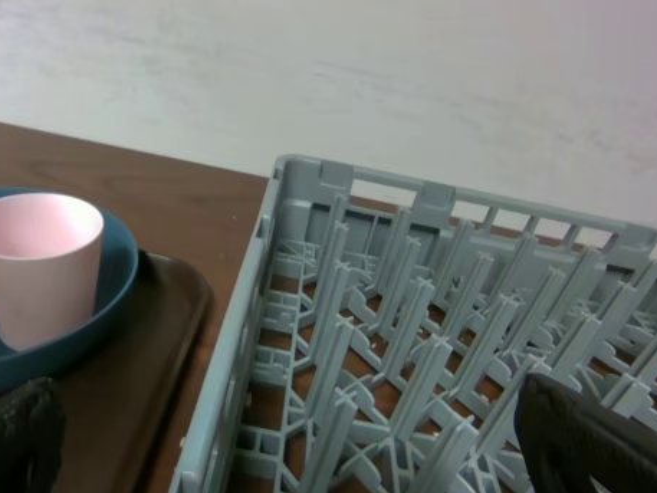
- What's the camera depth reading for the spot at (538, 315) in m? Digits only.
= 0.374
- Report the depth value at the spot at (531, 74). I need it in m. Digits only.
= 0.544
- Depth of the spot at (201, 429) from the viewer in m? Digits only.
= 0.158
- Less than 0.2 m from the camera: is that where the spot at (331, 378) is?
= No
